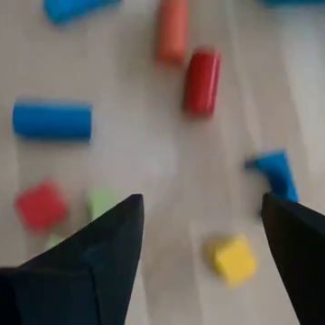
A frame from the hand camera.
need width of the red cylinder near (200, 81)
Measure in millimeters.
Width-wise, the red cylinder near (200, 81) comes in at 32 mm.
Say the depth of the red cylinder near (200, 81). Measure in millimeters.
Relative to the camera, the red cylinder near (200, 81) sits at a depth of 275 mm.
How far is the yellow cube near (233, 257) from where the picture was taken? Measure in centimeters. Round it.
From where the picture was taken, the yellow cube near (233, 257) is about 25 cm away.
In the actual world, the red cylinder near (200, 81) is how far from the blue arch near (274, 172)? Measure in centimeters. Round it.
The distance from the red cylinder near (200, 81) to the blue arch near (274, 172) is 11 cm.
